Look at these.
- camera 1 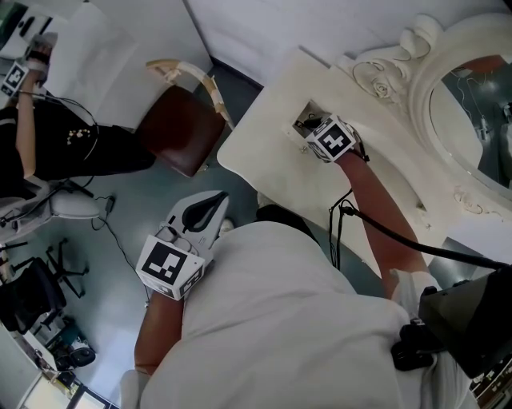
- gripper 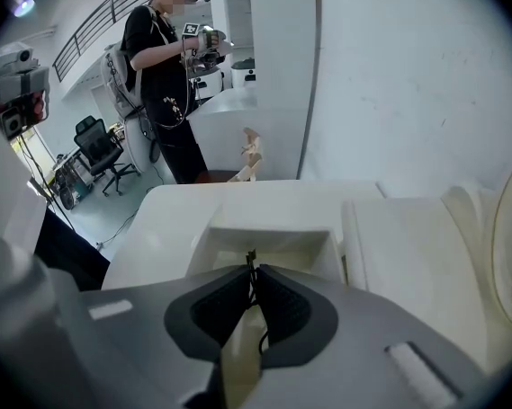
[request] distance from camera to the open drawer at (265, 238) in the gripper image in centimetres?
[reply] Measured from the camera, the open drawer at (265, 238) in the gripper image is 12.1cm away.
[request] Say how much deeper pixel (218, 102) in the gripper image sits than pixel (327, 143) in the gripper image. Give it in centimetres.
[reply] Relative to the camera, pixel (218, 102) in the gripper image is deeper than pixel (327, 143) in the gripper image by 26.1cm.
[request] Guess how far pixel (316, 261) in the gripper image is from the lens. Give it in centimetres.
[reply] The camera sees pixel (316, 261) in the gripper image at a depth of 12.6cm.
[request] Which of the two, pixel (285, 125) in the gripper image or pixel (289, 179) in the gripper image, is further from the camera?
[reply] Of pixel (285, 125) in the gripper image and pixel (289, 179) in the gripper image, the more distant from the viewpoint is pixel (289, 179) in the gripper image.
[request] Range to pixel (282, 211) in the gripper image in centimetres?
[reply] The photo places pixel (282, 211) in the gripper image at a depth of 20.2cm.
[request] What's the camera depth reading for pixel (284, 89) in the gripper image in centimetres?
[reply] Pixel (284, 89) in the gripper image is at a depth of 48.8cm.
